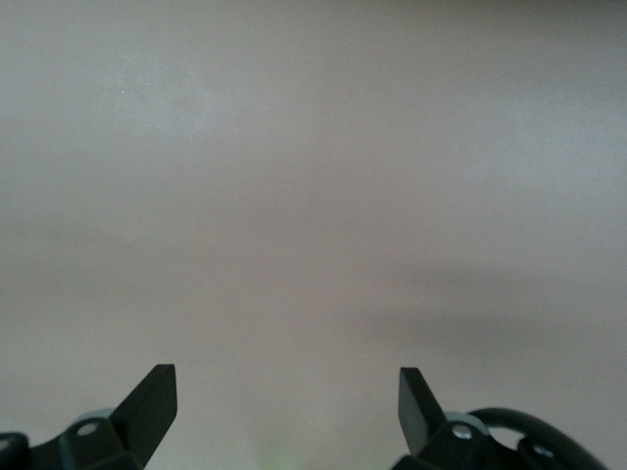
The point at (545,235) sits 23 inches from the camera.
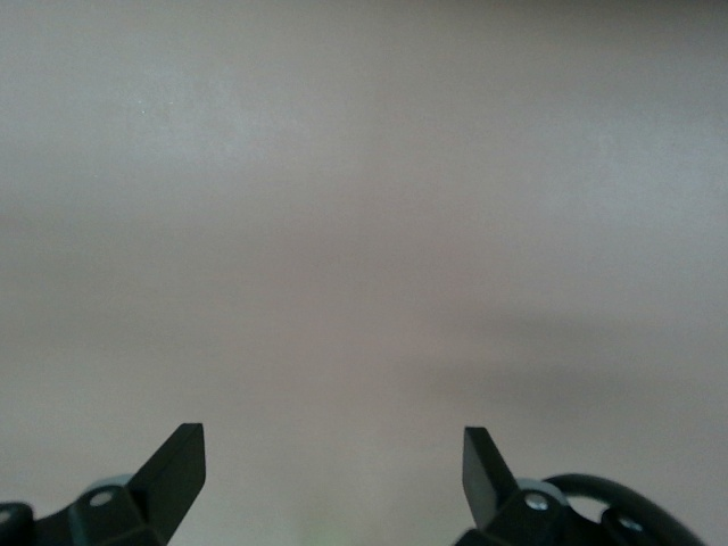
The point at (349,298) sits 23 inches from the camera.
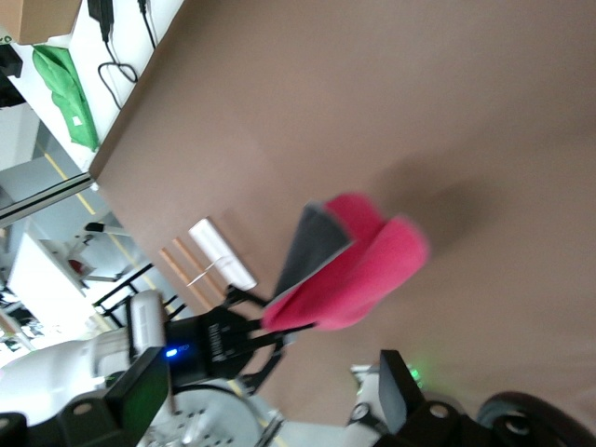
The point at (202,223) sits 41 inches from the camera.
